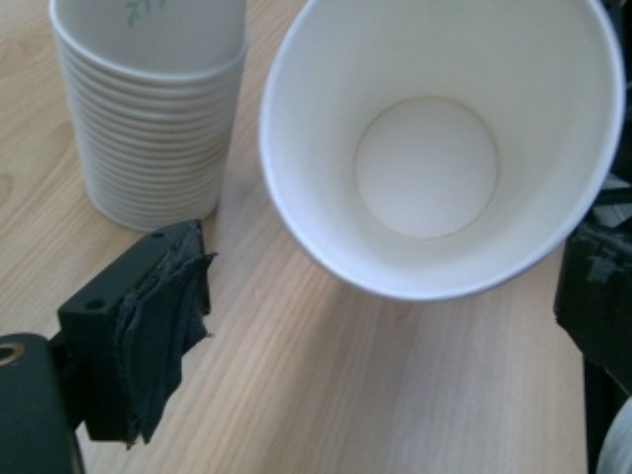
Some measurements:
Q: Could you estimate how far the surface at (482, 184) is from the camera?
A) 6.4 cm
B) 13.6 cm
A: B
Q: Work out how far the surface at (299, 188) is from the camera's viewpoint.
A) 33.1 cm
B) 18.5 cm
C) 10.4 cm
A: C
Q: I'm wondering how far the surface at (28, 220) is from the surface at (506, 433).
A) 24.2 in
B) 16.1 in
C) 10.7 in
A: C
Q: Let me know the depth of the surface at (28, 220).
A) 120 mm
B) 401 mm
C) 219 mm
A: C
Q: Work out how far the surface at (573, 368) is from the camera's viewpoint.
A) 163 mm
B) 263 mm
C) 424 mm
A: B
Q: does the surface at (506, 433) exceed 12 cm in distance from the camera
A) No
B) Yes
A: B
